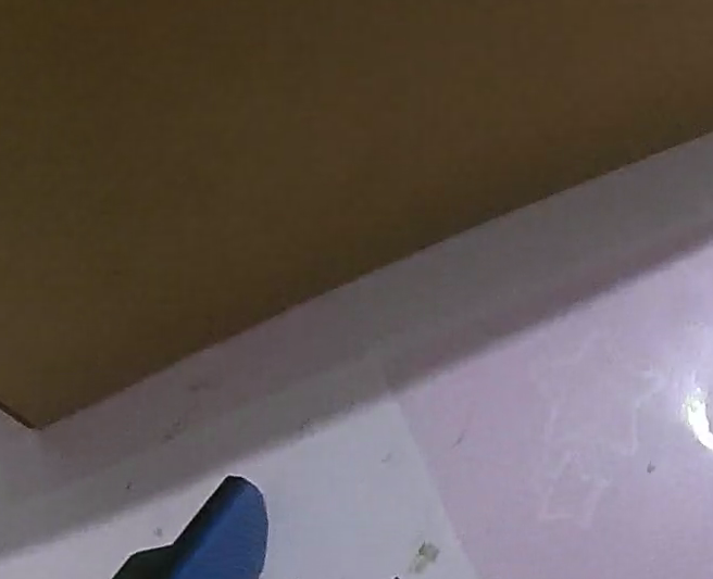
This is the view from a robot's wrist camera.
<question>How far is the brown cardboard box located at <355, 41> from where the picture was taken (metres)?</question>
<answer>Roughly 0.098 m from the viewpoint.</answer>
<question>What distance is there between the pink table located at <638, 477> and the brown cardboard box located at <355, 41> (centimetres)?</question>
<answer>Looks like 9.0 cm.</answer>
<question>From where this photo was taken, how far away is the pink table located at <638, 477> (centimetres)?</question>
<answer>About 11.0 cm.</answer>
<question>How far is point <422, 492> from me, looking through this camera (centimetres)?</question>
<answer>About 12.0 cm.</answer>
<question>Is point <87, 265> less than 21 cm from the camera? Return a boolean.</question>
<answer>True</answer>
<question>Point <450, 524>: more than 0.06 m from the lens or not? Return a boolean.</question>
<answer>True</answer>
